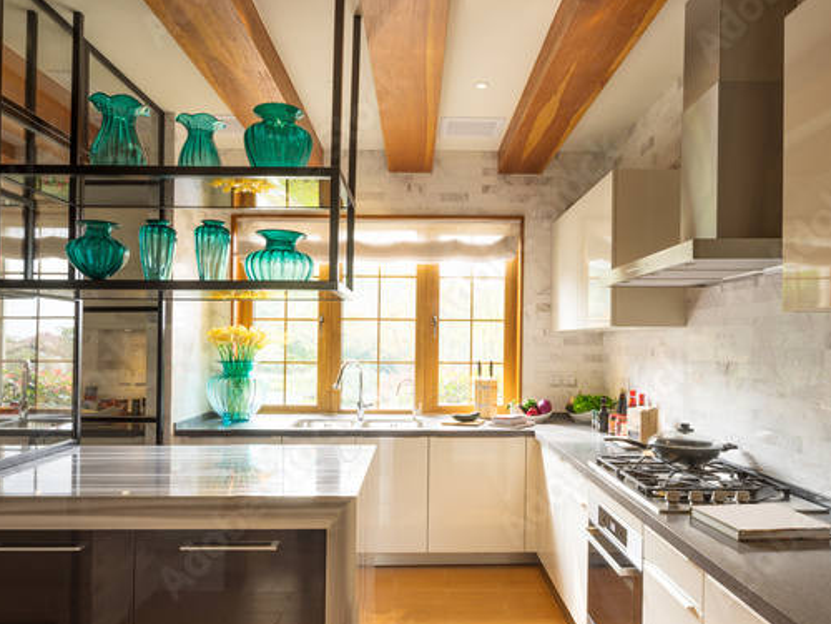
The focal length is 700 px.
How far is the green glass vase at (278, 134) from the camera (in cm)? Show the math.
Opposite edges: (243, 138), (312, 138)
True size ~ 23.1 cm
Size in pixels = 312 - 243 = 69 px
Distance from the camera = focal length * true size / size in pixels = 700 * 23.1 / 69 = 234.3 cm
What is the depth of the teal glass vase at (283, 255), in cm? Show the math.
Opposite edges: (243, 263), (314, 263)
True size ~ 24.6 cm
Size in pixels = 314 - 243 = 71 px
Distance from the camera = focal length * true size / size in pixels = 700 * 24.6 / 71 = 242.5 cm
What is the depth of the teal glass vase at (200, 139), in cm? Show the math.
Opposite edges: (200, 113), (200, 166)
True size ~ 18.4 cm
Size in pixels = 166 - 113 = 53 px
Distance from the camera = focal length * true size / size in pixels = 700 * 18.4 / 53 = 243.0 cm
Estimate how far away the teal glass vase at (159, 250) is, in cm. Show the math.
Opposite edges: (157, 219), (157, 280)
True size ~ 20.3 cm
Size in pixels = 280 - 219 = 61 px
Distance from the camera = focal length * true size / size in pixels = 700 * 20.3 / 61 = 233.0 cm
